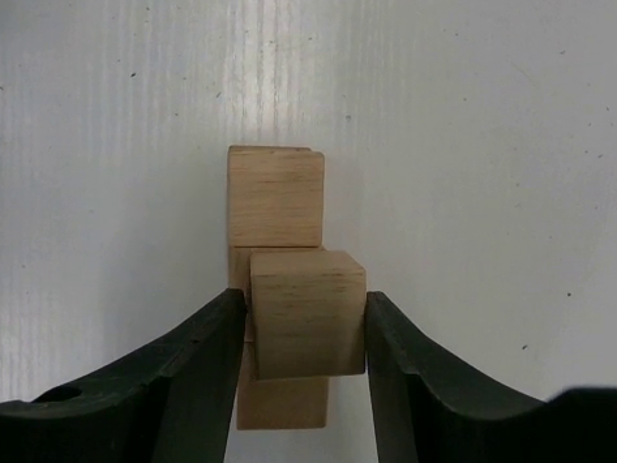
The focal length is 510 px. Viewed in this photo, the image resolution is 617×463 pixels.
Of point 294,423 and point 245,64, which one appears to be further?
point 245,64

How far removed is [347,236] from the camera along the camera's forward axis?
20.6 cm

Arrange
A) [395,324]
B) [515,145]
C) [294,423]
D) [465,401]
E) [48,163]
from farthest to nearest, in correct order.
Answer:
[515,145]
[48,163]
[294,423]
[395,324]
[465,401]

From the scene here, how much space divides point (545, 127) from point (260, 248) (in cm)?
13.4

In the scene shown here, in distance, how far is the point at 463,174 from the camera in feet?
0.684

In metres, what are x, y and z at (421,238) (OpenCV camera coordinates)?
(0.047, 0.003, 0.210)

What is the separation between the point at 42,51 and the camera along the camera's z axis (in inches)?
7.25

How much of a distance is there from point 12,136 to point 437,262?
17.0cm

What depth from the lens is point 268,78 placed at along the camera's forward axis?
0.638 feet

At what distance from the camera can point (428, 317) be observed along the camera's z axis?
21.5 cm

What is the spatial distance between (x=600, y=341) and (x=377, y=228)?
4.64 inches

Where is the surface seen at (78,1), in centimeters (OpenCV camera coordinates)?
(-8.2, -8.2, 18.3)

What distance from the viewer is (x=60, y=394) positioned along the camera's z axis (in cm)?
7.5

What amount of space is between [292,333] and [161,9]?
13.0cm

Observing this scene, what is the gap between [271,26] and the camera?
19.2 centimetres

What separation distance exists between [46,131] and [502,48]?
178 millimetres

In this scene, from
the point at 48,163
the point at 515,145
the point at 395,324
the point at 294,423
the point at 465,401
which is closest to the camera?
the point at 465,401

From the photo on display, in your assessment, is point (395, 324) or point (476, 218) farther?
point (476, 218)

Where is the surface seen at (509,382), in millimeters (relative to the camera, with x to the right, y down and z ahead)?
(90, 67, 224)

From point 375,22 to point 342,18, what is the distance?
13 millimetres

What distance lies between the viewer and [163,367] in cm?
8.9

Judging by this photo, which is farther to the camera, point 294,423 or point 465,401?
point 294,423

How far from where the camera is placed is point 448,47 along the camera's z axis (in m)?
0.201
